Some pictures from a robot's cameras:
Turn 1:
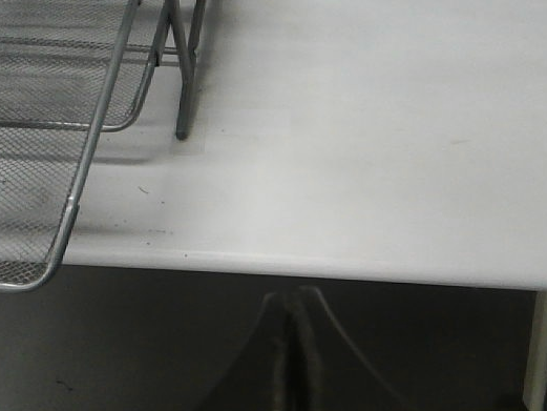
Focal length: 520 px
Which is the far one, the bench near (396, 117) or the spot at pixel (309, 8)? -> The spot at pixel (309, 8)
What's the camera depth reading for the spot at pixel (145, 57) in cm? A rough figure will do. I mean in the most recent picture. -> Approximately 48 centimeters
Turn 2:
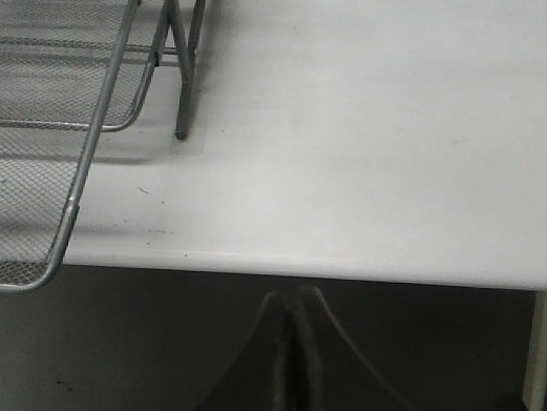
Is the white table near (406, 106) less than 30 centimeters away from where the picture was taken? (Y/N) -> N
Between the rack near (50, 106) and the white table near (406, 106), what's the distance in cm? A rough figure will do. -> Approximately 32 centimeters
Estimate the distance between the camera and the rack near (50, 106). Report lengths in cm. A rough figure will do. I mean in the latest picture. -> Approximately 46 centimeters
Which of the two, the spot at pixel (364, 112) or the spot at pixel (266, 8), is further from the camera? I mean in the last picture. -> The spot at pixel (266, 8)
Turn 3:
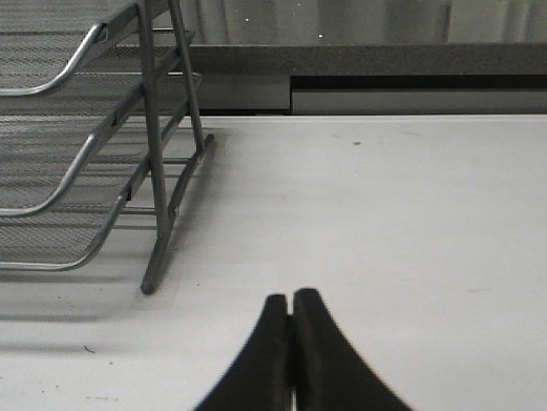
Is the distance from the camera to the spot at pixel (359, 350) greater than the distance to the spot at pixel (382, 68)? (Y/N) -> N
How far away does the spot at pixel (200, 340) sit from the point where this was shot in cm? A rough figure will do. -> Approximately 35 centimeters
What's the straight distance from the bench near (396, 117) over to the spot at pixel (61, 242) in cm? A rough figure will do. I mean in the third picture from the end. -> Approximately 30 centimeters
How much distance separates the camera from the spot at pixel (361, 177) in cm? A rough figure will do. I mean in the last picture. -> Approximately 54 centimeters
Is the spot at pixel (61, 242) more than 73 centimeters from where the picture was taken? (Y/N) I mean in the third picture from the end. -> N
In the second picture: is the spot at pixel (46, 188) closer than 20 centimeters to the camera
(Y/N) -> N
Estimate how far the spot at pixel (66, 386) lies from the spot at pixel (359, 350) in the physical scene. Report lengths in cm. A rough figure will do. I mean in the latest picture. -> Approximately 18 centimeters
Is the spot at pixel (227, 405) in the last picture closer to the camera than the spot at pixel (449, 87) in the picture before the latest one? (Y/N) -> Y
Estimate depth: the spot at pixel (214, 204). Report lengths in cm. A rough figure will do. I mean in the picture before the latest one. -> Approximately 43 centimeters
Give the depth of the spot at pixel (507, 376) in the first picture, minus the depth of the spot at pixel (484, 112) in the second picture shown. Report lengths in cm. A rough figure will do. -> 54 centimeters
